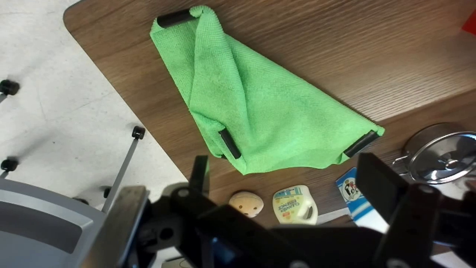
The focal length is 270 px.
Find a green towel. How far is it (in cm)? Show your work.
Position in the image: (291, 127)
Endpoints: (153, 41), (331, 164)
Size in the image = sqrt((331 - 153)^2 + (164 - 41)^2) = 216 px
True size ≈ 30.1 cm
Depth = focal length * true size / size in the image = 270 * 30.1 / 216 = 37.6 cm
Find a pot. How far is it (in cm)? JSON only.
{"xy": [438, 158], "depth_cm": 38.1}
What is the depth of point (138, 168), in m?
1.497
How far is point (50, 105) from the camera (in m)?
1.224
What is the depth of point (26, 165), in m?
1.438
